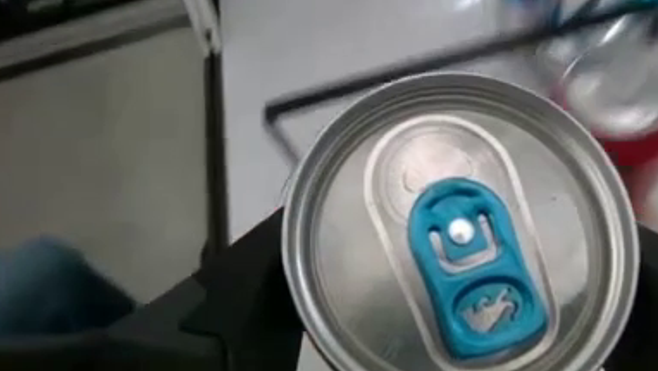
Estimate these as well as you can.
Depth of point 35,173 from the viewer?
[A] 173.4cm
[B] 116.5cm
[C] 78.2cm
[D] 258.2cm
A
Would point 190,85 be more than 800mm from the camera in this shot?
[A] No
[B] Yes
B
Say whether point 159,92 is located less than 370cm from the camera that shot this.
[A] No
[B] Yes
B
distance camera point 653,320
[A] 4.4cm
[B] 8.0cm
B
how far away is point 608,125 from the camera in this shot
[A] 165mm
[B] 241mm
B
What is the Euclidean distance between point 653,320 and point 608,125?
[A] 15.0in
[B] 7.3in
B
